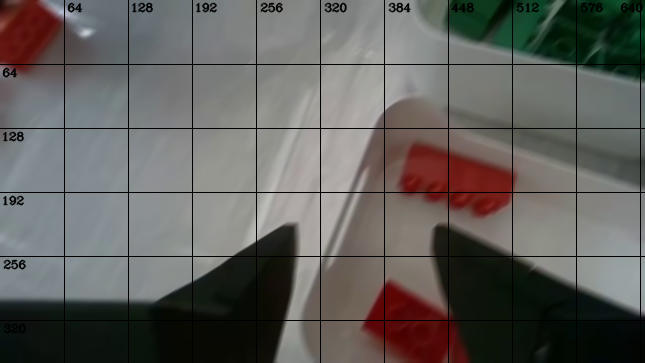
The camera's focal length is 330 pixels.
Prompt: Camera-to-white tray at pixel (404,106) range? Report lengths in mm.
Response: 171 millimeters

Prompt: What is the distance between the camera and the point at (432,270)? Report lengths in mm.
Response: 220 millimeters

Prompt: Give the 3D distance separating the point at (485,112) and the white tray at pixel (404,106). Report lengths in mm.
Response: 95 millimeters

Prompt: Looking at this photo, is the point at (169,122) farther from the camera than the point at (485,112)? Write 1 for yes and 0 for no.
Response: 1

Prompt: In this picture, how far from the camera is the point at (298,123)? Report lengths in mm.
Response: 260 millimeters

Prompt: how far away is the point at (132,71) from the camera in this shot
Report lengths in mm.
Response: 290 millimeters

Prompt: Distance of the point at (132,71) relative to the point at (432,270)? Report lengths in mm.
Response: 302 millimeters

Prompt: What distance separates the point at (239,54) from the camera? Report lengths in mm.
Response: 282 millimeters

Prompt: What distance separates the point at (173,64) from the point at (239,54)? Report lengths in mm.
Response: 60 millimeters

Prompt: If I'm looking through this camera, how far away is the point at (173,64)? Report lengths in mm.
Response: 287 millimeters

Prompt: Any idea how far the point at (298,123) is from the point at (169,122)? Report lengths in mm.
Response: 111 millimeters

